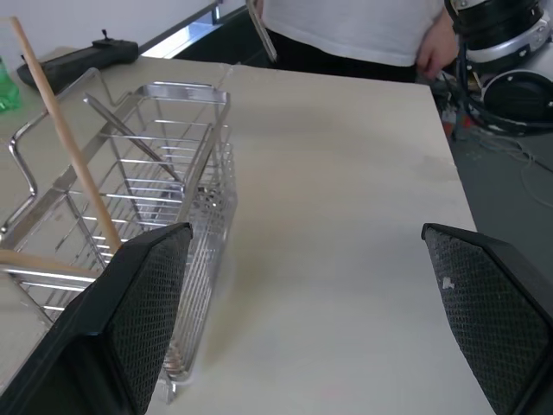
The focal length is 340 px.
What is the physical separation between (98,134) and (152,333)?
22.3 cm

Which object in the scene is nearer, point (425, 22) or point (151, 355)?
point (151, 355)

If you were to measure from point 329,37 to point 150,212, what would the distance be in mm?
623

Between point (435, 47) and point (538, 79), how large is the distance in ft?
2.088

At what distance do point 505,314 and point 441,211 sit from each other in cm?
36.6

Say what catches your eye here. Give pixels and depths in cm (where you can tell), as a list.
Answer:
- basket [164,173]
- white shirt [346,26]: 73.7 cm

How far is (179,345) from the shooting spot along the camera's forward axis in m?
0.253

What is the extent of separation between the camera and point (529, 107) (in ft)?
0.899

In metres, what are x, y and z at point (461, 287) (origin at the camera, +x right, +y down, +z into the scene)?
(0.045, 0.020, 0.083)

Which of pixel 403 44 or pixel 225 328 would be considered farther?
pixel 403 44

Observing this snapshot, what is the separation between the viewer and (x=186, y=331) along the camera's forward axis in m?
0.266

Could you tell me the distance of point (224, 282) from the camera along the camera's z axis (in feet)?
1.056

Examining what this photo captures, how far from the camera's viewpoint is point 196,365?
10.59 inches

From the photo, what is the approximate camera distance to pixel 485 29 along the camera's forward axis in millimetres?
268

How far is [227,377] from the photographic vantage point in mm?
262

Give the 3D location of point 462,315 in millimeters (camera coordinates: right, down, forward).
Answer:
(45, 26, 82)

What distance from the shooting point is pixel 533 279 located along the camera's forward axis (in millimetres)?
65

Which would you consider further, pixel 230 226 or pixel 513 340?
pixel 230 226
